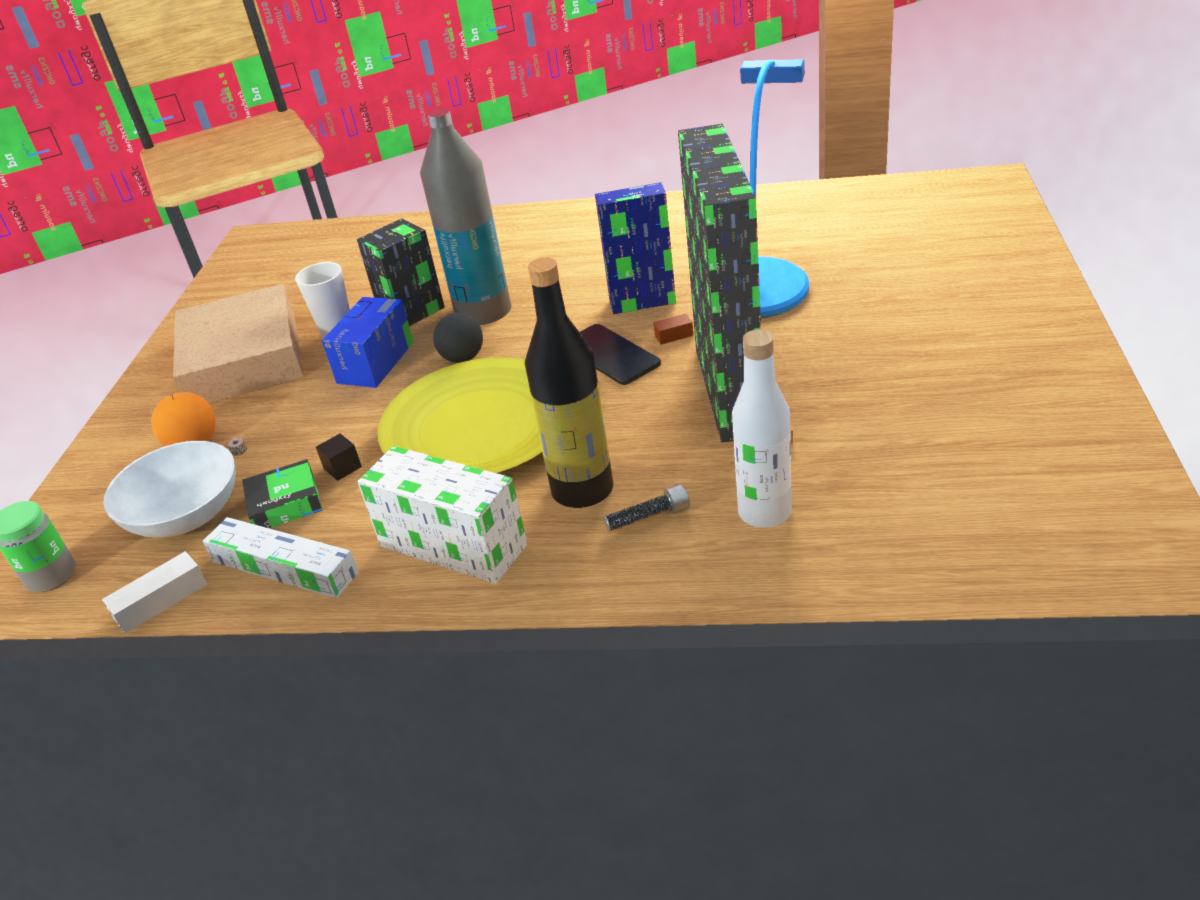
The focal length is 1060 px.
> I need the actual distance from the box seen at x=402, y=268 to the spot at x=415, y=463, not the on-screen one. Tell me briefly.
Roughly 0.48 m in a straight line.
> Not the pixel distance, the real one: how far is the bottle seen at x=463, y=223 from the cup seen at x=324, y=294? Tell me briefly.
It's about 0.23 m.
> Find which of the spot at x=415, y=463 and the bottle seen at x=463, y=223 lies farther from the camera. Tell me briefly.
That's the bottle seen at x=463, y=223.
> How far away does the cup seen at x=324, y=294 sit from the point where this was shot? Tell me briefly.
I'd estimate 1.53 m.
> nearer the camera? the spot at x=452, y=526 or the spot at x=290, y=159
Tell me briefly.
the spot at x=452, y=526
